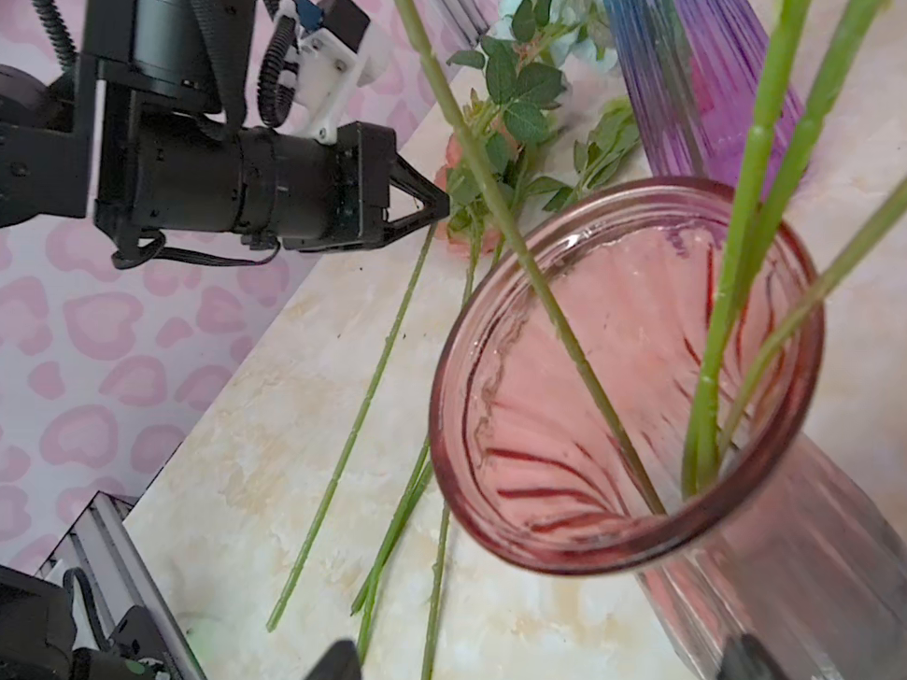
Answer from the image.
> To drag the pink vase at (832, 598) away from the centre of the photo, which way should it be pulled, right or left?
right
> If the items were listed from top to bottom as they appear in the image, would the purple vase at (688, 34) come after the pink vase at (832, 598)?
no
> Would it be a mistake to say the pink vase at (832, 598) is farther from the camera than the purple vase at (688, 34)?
yes
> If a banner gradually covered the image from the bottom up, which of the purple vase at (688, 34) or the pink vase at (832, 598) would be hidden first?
the pink vase
